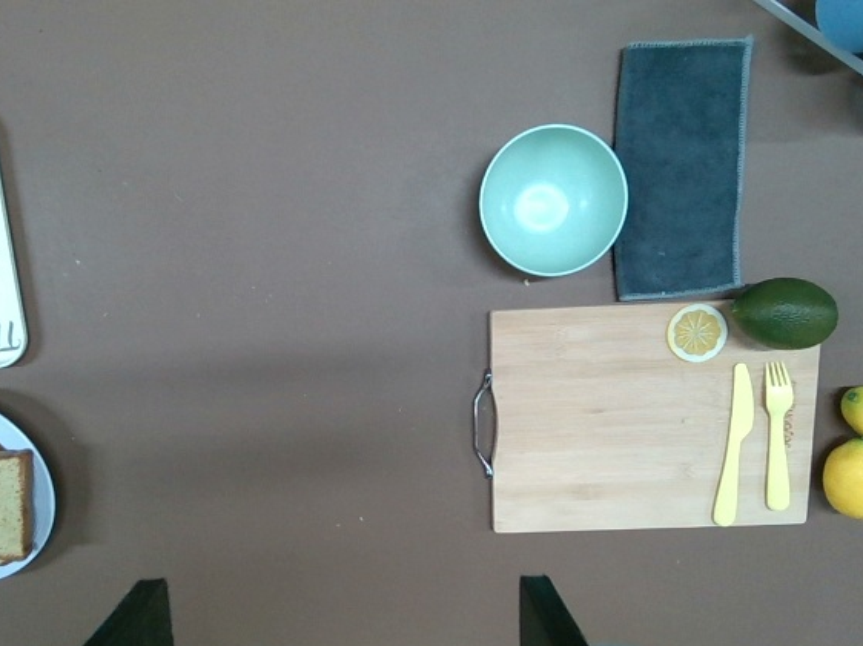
Query: Check whether the width of the lemon slice is under 3 centimetres.
Result: No.
Query: If I'm looking through this camera, how far away is the lemon slice? In centimetres, please. Tell me briefly.
Result: Roughly 58.8 centimetres from the viewpoint.
Query: How far is the pale knife from where the picture was taken? In centimetres, please. Answer in a sentence.
Result: It's roughly 60.0 centimetres from the lens.
